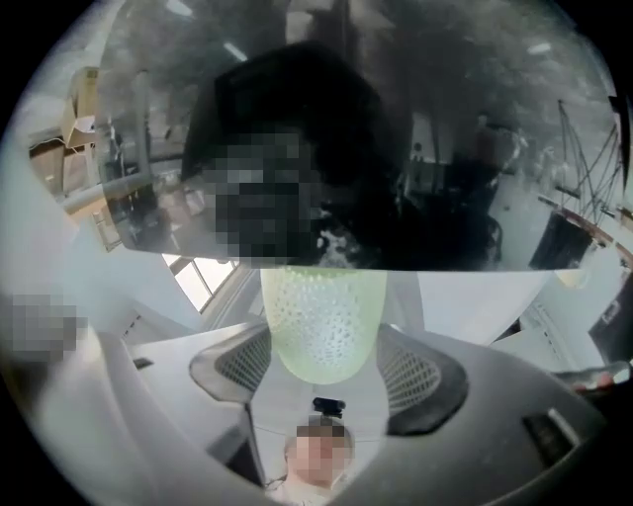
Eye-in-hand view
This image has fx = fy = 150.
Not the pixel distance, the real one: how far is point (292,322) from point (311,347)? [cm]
2.1 centimeters
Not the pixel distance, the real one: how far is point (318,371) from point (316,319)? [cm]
4.4 centimeters
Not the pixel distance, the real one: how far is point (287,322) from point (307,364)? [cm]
3.5 centimeters
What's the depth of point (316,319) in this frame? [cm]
8.4 centimeters
